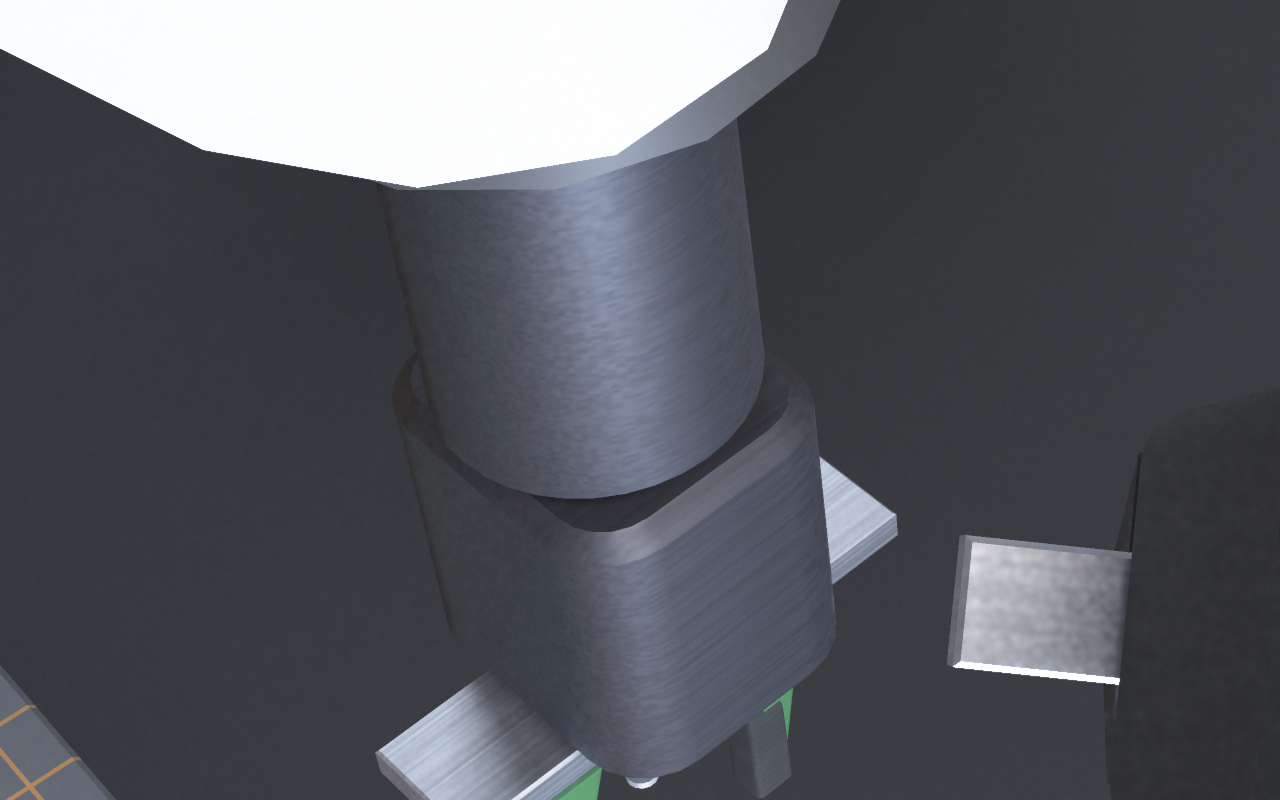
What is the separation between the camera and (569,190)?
1.211 feet

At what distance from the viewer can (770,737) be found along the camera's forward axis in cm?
50.4

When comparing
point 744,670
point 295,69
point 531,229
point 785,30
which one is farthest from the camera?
point 744,670

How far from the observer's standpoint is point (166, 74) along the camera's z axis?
32.0 centimetres

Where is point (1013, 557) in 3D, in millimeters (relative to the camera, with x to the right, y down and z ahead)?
(29, 12, 236)

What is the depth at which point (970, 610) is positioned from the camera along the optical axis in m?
0.24

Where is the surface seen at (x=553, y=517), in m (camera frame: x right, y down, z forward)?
(-0.012, 0.016, 0.413)

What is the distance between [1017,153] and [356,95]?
1.90 metres

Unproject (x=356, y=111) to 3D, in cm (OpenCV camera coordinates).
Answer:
(-2.9, -3.0, 31.8)

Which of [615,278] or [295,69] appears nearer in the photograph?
[295,69]

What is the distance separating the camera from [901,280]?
2.11 m

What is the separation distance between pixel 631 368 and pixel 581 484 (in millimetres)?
22

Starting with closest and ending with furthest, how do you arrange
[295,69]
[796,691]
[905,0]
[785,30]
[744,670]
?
[295,69], [785,30], [744,670], [796,691], [905,0]

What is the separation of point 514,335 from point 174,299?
171.3cm

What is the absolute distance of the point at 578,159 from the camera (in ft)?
1.04

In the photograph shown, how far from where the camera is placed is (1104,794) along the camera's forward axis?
185.5cm

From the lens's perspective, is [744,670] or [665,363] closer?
[665,363]

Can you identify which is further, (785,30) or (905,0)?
(905,0)

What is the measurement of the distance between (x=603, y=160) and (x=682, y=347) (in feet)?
0.18

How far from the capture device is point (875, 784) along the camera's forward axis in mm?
1854

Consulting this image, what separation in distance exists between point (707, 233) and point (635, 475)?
0.04 metres

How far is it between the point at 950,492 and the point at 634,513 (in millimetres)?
1596

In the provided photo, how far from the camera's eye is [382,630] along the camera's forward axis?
6.271 ft
